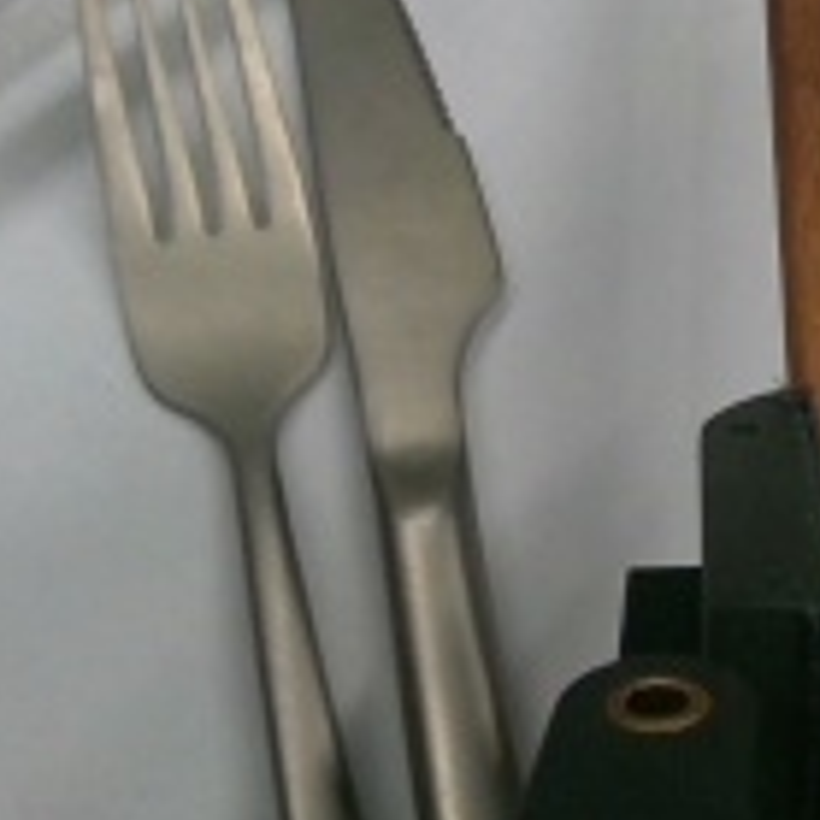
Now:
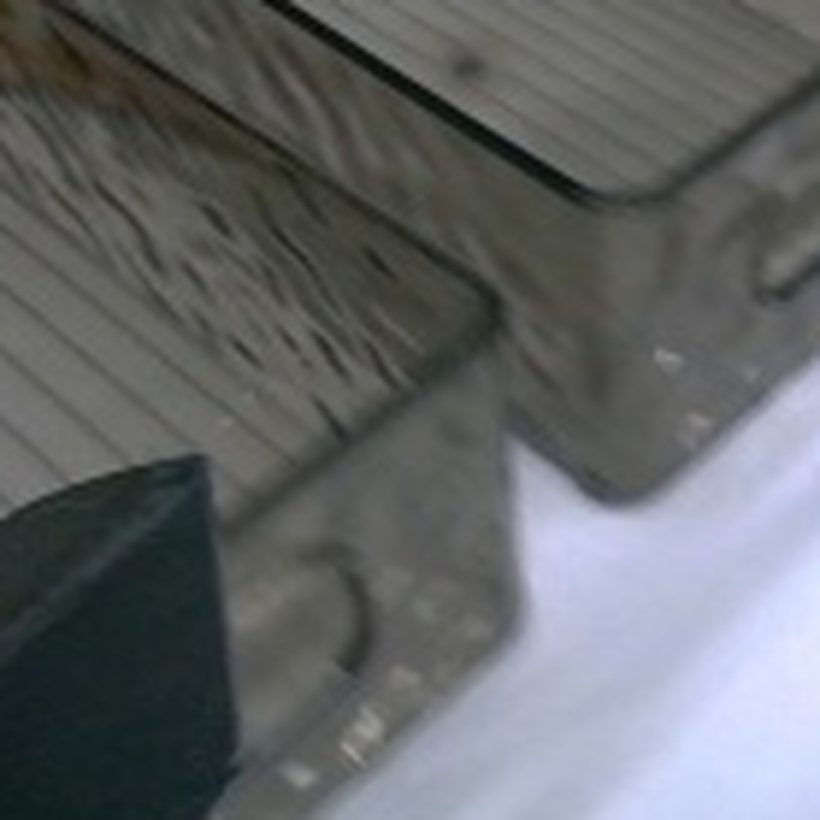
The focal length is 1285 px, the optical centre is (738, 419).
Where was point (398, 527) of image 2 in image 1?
out of view
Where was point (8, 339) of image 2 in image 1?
out of view
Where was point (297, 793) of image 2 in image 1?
out of view
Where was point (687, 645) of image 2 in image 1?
out of view
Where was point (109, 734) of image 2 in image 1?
on the gripper
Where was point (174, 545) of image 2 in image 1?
on the gripper
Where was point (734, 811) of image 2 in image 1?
out of view
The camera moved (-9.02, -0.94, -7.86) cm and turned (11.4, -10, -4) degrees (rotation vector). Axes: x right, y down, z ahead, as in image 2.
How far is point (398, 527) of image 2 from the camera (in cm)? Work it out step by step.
Same point in image 1: out of view, so can't triangulate
Depth ~ 17.9 cm
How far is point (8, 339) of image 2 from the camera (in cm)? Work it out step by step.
Same point in image 1: out of view, so can't triangulate
Depth ~ 26.4 cm
